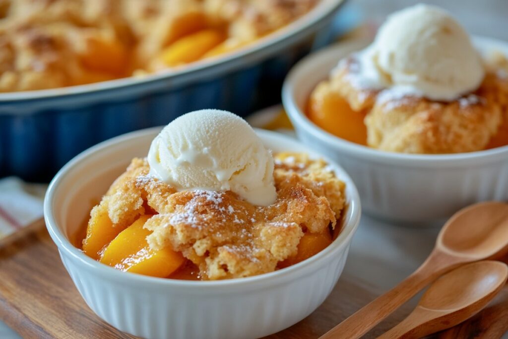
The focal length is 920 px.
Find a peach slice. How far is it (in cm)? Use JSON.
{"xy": [141, 252], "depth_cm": 34.5}
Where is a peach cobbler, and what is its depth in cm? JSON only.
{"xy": [214, 205], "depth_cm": 35.4}
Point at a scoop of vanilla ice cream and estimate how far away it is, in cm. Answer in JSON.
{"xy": [214, 156], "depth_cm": 36.3}
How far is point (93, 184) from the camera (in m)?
0.40
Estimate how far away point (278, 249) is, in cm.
34.4
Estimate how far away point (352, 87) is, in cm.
46.8
